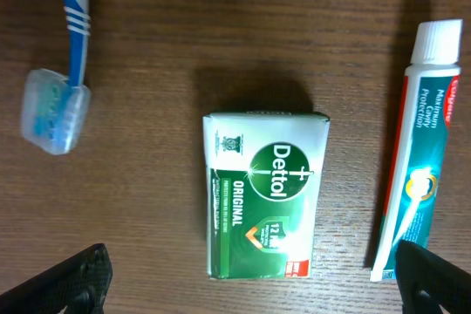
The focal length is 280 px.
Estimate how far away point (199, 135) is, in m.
0.152
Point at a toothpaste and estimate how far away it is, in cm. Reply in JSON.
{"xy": [418, 148], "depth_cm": 13.6}
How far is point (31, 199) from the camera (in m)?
0.161
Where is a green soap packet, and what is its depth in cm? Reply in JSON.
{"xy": [265, 194], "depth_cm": 13.2}
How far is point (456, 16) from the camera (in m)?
0.137
